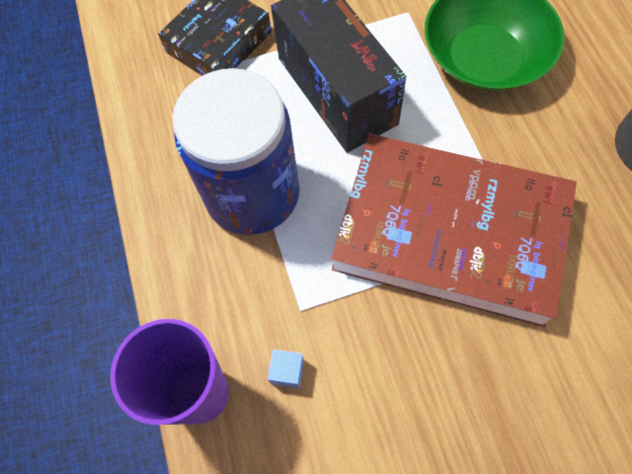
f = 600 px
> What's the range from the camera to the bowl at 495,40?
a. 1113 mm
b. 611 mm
b.
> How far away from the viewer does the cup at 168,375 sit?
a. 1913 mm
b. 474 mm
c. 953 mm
b.
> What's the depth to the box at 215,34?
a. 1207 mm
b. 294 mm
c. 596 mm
c.
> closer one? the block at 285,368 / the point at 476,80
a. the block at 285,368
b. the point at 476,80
a.
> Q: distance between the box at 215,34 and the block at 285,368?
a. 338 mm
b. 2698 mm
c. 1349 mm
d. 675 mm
a.
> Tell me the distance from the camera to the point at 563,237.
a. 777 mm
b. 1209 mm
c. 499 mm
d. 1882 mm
c.
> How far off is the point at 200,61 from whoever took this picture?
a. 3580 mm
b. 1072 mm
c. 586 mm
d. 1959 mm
c.
